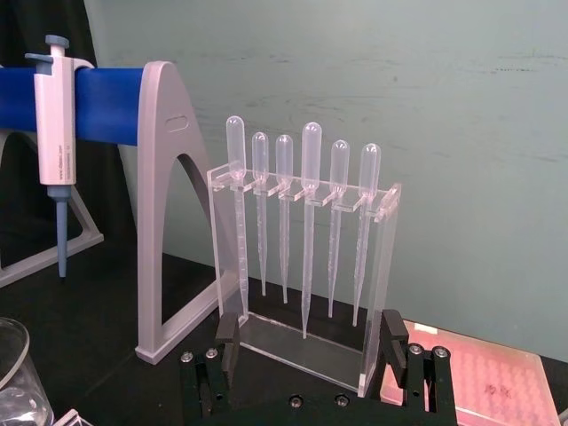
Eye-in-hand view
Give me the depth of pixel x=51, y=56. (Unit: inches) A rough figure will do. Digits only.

12

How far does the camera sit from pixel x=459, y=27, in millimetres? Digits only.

513

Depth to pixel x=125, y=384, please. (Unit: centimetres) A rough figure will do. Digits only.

33

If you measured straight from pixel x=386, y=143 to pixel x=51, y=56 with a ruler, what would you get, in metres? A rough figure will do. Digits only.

0.50

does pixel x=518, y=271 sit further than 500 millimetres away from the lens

Yes.

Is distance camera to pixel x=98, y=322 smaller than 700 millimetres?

Yes.

